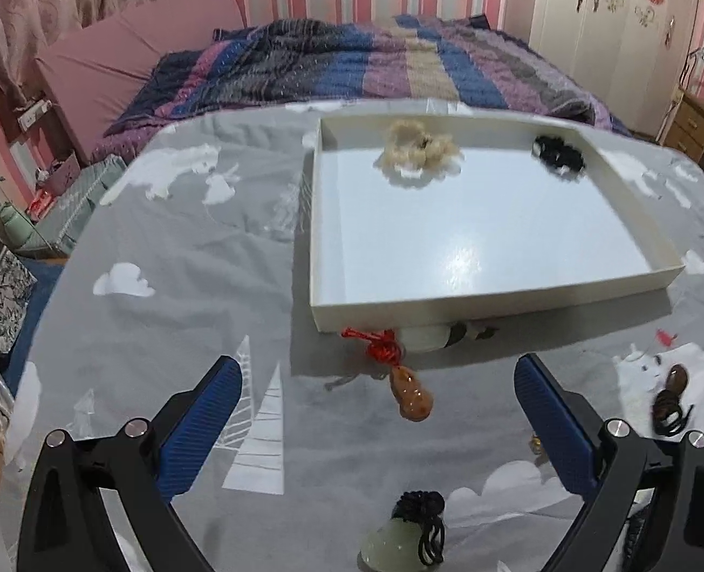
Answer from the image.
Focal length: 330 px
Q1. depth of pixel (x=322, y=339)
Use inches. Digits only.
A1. 8.4

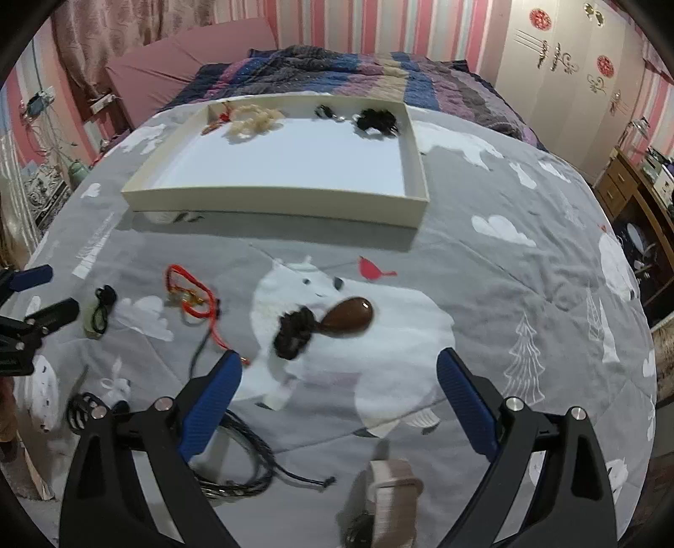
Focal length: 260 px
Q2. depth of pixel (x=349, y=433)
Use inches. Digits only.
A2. 5.4

